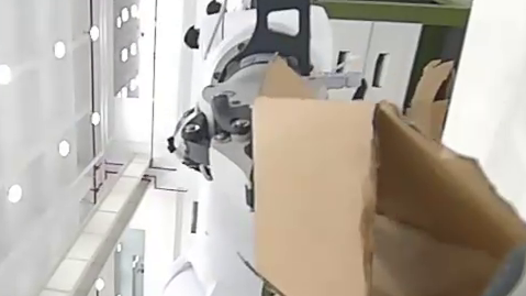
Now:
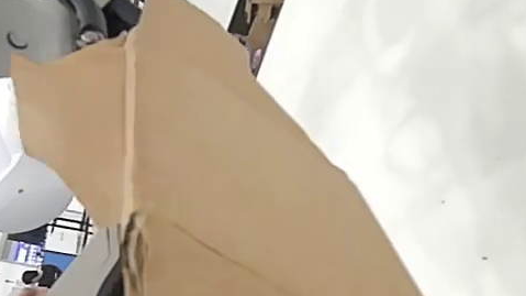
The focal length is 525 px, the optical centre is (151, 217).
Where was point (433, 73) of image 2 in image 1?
out of view
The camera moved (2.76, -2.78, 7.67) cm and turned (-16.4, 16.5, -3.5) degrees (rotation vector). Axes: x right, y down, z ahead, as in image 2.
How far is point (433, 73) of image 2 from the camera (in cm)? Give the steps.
Match in image 1: out of view, so can't triangulate
Depth by eye ~ 29.5 cm
